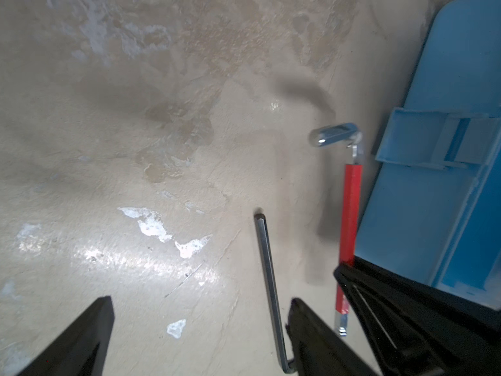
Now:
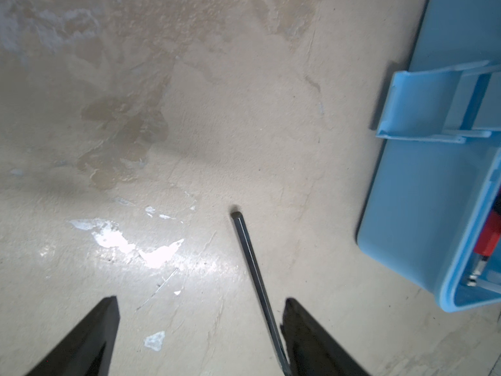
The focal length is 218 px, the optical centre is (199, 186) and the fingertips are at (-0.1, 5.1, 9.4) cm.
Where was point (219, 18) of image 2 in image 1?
[265, 47]
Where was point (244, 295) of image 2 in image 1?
[256, 291]
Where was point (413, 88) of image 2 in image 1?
[407, 123]
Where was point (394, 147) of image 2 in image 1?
[389, 169]
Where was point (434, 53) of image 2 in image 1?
[425, 96]
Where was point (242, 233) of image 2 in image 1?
[263, 234]
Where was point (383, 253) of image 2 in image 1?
[376, 259]
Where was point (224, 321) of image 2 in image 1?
[236, 314]
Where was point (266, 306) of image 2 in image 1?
[275, 303]
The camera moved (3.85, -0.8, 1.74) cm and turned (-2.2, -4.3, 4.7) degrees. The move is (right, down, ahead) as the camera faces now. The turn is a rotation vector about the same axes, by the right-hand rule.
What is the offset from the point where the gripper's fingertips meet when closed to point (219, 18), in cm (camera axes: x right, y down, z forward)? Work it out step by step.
Match in image 1: (265, 47)
Lens distortion: small
Without the rotation = (265, 47) rotated by (2.2, 4.3, -4.7) degrees = (273, 25)
Disparity in x = 273 - 219 = 54 px
Pixels from centre = 273 - 199 = 74 px
Depth = (focal length · move right - pixels from centre · move ahead) / disparity = (218 · 3.85 - 74 · 1.74) / 54 = (839.3 - 128.76) / 54 = 710.54 / 54 = 13.2 cm
Right of the camera ≈ 1.2 cm
Down from the camera ≈ -9.5 cm
Offset = (right, down, depth) - fingertips = (1.2, -9.5, 13.2) - (-0.1, 5.1, 9.4) = (1.3, -14.6, 3.8) cm
Would closing now pinch that exact spot? no
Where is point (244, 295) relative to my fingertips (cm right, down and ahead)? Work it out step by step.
Match in image 1: (256, 291)
Lens distortion: small
Without the rotation = (256, 291) rotated by (2.2, 4.3, -4.7) degrees = (281, 278)
Disparity in x = 281 - 244 = 37 px
Pixels from centre = 281 - 199 = 82 px
Depth = (focal length · move right - pixels from centre · move ahead) / disparity = (218 · 3.85 - 82 · 1.74) / 37 = (839.3 - 142.68) / 37 = 696.62 / 37 = 18.8 cm
Right of the camera ≈ 3.9 cm
Down from the camera ≈ 8.8 cm
Offset = (right, down, depth) - fingertips = (3.9, 8.8, 18.8) - (-0.1, 5.1, 9.4) = (4.0, 3.7, 9.4) cm
Would closing now pinch that exact spot? no
